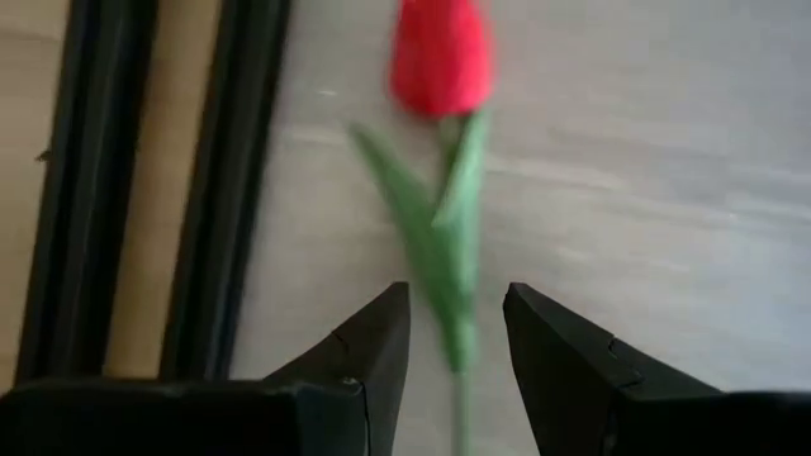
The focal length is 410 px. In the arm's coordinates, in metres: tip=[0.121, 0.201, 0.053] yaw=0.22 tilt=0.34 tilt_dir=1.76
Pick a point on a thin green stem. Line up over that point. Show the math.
Thin green stem: at (461, 291)
Spot straight below the gripper: (437, 284)
Gap right in the picture ≈ 0.009 m
Gap up in the picture ≈ -0.003 m
Picture right, in the arm's axes = (cos(yaw), sin(yaw)) = (cos(0.22), sin(0.22)) = (0.976, 0.218)
Picture up, in the arm's axes = (-sin(yaw), cos(yaw)) = (-0.218, 0.976)
Move = gap right * picture right + gap up * picture up = 0.009 * (0.976, 0.218) + (-0.003) * (-0.218, 0.976) = (0.009, -0.001) m
Target = tip + move = (0.121, 0.201) + (0.009, -0.001) = (0.130, 0.200) m
Length of the move = sqrt(0.009^2 + (-0.001)^2) = 0.009 m
Lined up before the move (within 0.02 m)? 0.009 < 0.02, so yes
